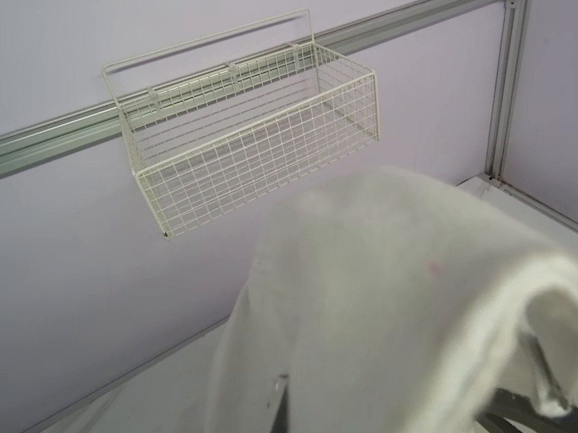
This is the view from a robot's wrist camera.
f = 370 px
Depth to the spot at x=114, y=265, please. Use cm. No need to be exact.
56
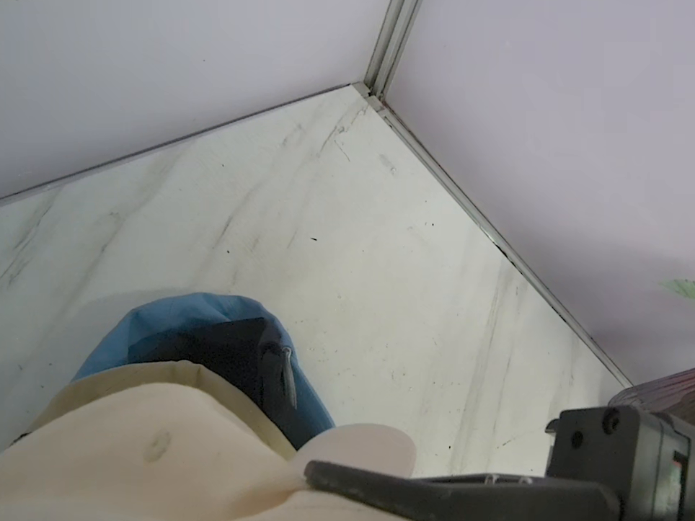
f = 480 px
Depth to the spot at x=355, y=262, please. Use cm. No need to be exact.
63
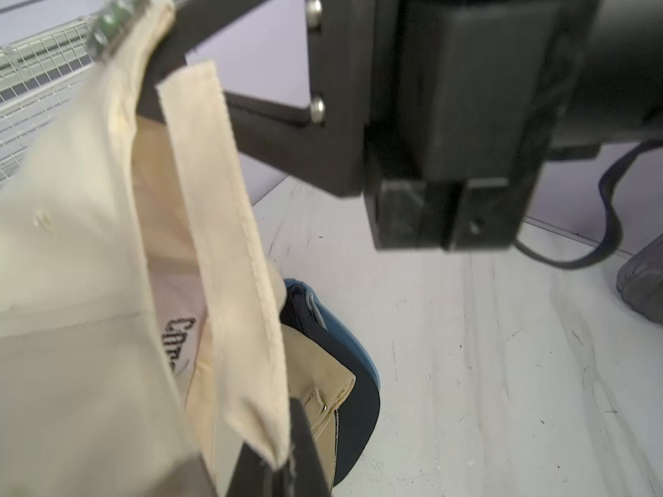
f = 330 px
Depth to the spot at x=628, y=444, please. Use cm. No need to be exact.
43
